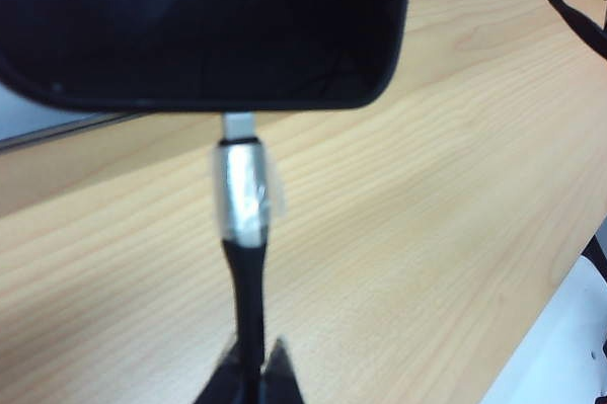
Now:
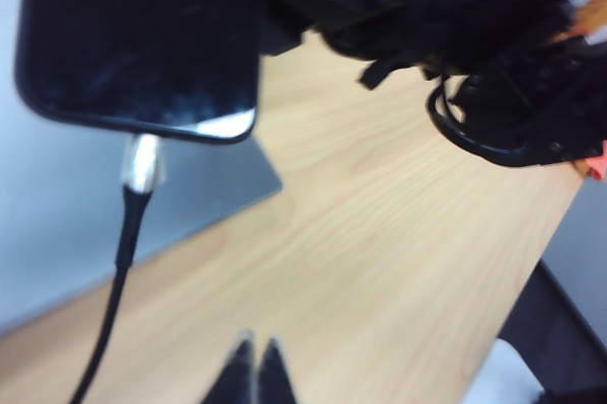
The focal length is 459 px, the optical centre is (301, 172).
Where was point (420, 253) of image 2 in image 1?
[517, 150]
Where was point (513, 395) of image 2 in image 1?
[595, 309]
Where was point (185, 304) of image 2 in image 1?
[281, 151]
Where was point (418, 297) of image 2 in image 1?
[512, 194]
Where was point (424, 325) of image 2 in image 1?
[516, 223]
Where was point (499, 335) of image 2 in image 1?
[583, 252]
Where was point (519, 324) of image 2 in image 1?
hidden
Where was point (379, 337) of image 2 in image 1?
[472, 227]
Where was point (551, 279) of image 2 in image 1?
hidden
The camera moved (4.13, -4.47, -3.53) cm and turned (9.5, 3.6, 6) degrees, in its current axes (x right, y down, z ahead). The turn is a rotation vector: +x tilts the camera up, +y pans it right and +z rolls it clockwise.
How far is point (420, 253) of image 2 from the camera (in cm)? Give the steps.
Same point in image 1: (517, 150)
Lens distortion: small
Without the rotation = (517, 150) rotated by (-9.5, -3.6, -6) degrees = (484, 205)
Shift in x = 484 - 420 = 64 px
Pixels from centre = 484 - 301 = 183 px
Depth = (focal length * move right - pixels from centre * move ahead) / shift = (459 * 4.13 - 183 * (-3.53)) / 64 = (1895.67 - (-645.99)) / 64 = 2541.66 / 64 = 39.7 cm
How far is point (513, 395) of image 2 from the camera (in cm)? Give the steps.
Same point in image 1: (595, 309)
Lens distortion: small
Without the rotation = (595, 309) rotated by (-9.5, -3.6, -6) degrees = (588, 358)
Shift in x = 588 - 513 = 75 px
Pixels from centre = 588 - 301 = 287 px
Depth = (focal length * move right - pixels from centre * move ahead) / shift = (459 * 4.13 - 287 * (-3.53)) / 75 = (1895.67 - (-1013.11)) / 75 = 2908.78 / 75 = 38.8 cm
